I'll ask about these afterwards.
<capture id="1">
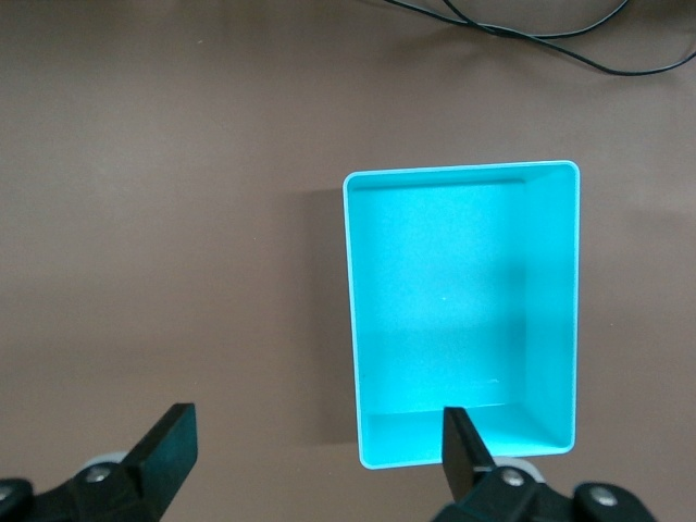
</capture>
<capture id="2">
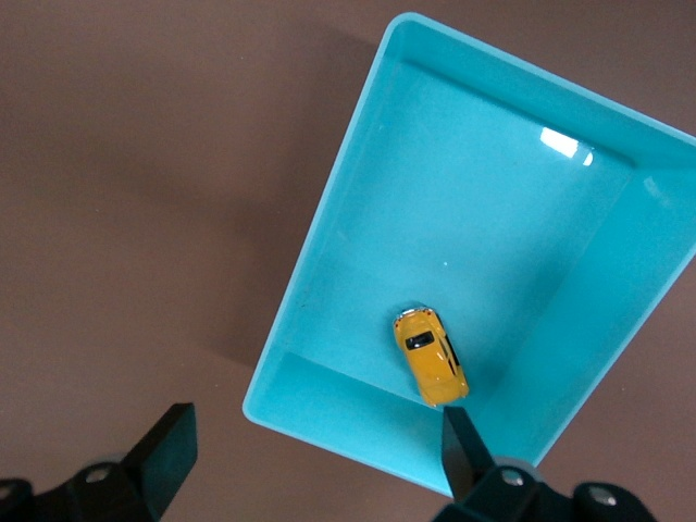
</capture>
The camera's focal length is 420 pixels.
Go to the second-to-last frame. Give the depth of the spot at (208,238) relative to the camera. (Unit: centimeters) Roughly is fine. The scene depth at the spot at (208,238) is 52 cm.
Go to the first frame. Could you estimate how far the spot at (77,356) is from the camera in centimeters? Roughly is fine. The spot at (77,356) has a depth from the camera of 54 cm.
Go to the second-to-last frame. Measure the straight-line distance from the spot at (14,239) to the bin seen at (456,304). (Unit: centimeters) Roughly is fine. The distance separating the spot at (14,239) and the bin seen at (456,304) is roughly 56 cm.
